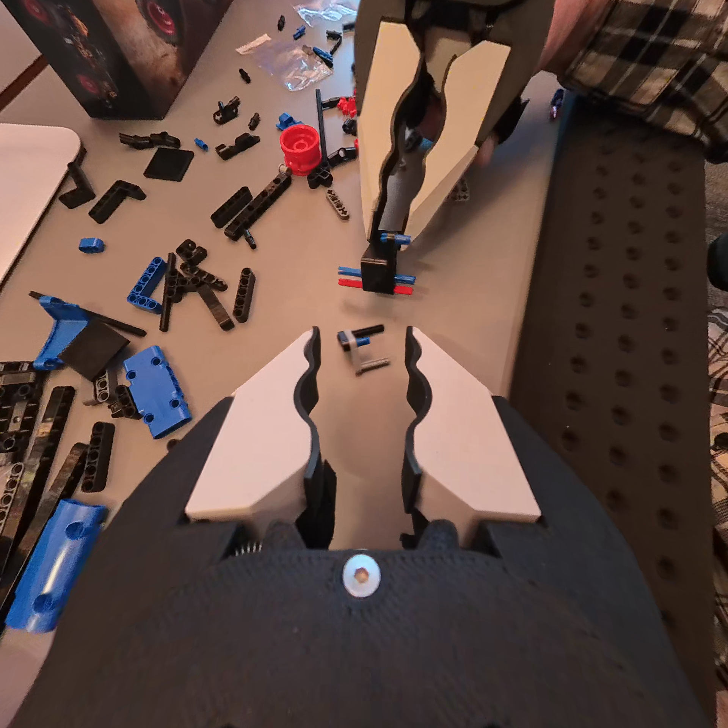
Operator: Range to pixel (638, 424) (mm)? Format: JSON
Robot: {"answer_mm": 157}
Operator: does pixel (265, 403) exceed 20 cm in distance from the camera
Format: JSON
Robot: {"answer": false}
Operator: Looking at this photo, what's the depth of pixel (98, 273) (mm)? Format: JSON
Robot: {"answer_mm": 226}
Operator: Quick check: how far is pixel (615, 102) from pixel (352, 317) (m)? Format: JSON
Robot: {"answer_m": 0.249}
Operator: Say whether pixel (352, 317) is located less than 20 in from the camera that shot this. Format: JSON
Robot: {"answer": true}
